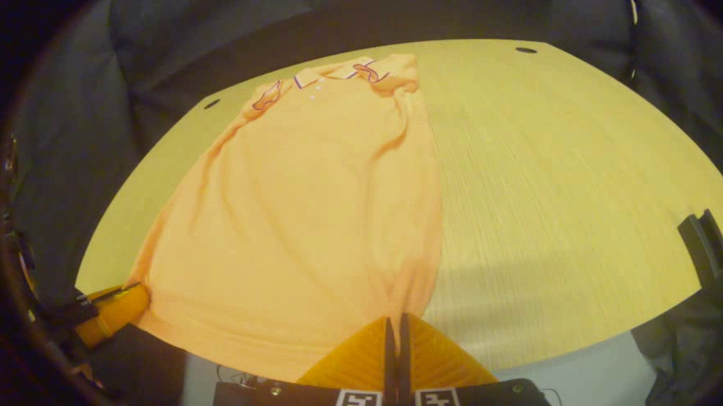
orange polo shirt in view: Yes.
